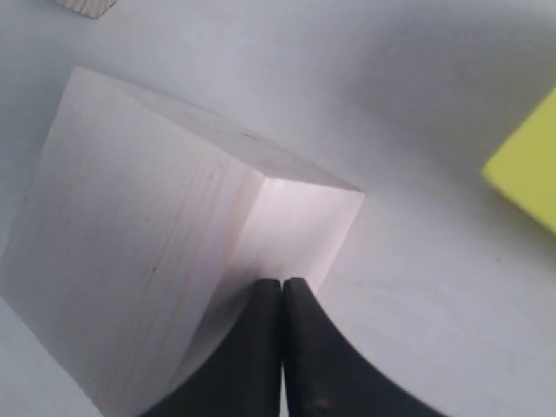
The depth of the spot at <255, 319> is 9.3 cm.
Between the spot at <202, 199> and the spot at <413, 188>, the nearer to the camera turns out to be the spot at <202, 199>.
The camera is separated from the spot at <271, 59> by 19.2 cm.
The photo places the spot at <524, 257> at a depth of 14.1 cm.
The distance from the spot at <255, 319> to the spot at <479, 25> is 12.8 cm.
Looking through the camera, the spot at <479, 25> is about 15.1 cm away.
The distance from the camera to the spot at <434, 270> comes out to 15.4 cm.
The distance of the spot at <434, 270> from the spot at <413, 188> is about 3.0 cm.
